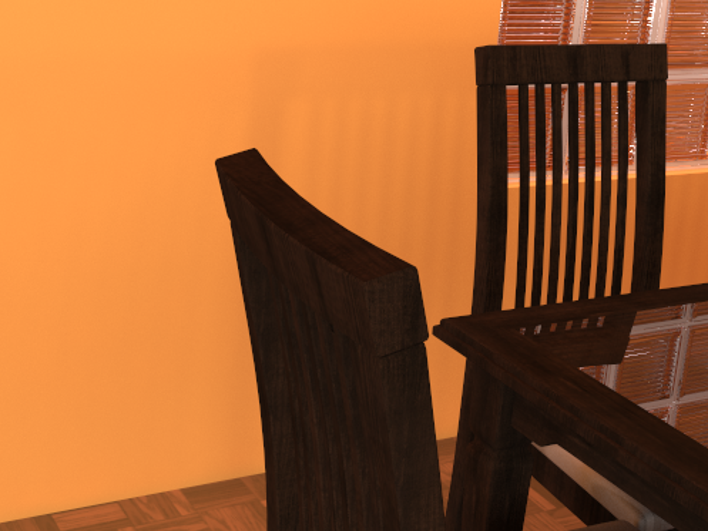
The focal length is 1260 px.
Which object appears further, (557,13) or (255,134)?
(557,13)

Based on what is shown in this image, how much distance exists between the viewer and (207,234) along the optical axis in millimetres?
1954

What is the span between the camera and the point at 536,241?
5.21 feet

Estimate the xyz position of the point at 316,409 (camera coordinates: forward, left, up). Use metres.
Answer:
(0.88, 0.03, -0.10)

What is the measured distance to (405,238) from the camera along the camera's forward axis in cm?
213

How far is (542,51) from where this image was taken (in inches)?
60.8

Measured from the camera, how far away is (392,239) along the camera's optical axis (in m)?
2.12

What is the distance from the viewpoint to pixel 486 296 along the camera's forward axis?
5.09ft

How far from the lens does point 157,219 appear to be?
1.91 metres

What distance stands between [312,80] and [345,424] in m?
1.19

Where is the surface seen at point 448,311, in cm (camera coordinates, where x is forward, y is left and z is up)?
(222, -17, -8)

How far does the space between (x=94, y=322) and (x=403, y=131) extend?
0.58 meters

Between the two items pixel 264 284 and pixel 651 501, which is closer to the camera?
pixel 264 284

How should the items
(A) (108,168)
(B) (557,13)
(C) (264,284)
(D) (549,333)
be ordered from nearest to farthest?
(C) (264,284), (D) (549,333), (A) (108,168), (B) (557,13)

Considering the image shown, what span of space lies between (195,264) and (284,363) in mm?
1019

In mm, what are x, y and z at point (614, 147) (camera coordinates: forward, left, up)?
(2304, -478, 217)

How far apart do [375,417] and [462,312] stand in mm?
1518

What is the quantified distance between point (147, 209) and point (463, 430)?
604 mm

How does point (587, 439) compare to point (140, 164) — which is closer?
point (587, 439)

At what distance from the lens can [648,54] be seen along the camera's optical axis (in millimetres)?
1616

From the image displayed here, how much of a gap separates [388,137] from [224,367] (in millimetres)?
457

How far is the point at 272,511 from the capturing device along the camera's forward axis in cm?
102

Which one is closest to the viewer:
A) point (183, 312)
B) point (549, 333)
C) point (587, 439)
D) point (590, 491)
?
point (587, 439)
